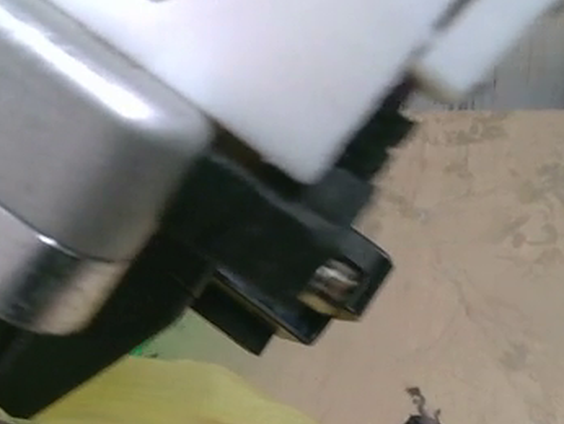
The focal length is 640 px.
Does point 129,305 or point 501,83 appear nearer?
point 129,305

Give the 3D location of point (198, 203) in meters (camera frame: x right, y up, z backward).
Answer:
(-0.008, 0.001, -0.060)

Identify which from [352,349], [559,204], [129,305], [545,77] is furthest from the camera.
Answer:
[545,77]

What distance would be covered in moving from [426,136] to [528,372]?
29.1 centimetres

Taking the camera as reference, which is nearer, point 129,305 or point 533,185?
point 129,305

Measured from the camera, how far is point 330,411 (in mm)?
418

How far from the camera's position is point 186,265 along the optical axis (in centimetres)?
10.8

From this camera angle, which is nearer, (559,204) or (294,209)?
(294,209)

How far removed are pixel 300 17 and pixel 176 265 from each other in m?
0.062

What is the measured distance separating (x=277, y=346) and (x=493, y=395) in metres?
0.146

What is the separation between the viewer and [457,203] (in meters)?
0.568

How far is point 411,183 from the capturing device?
598mm

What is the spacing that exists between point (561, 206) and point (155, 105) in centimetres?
54.7

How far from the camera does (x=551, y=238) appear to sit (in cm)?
51.8

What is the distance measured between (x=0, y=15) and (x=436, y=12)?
3.6 cm

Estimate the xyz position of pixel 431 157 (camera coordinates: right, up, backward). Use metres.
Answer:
(0.139, 0.051, -0.626)

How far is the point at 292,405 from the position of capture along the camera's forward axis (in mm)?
425

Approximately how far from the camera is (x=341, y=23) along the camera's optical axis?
5.6 centimetres

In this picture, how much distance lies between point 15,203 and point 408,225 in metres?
0.517

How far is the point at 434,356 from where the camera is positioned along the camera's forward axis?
0.443m

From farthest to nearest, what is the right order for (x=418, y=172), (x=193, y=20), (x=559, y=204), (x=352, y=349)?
(x=418, y=172), (x=559, y=204), (x=352, y=349), (x=193, y=20)

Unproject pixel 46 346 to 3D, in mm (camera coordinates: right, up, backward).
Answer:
(-42, -24, -109)

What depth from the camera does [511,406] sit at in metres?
0.407
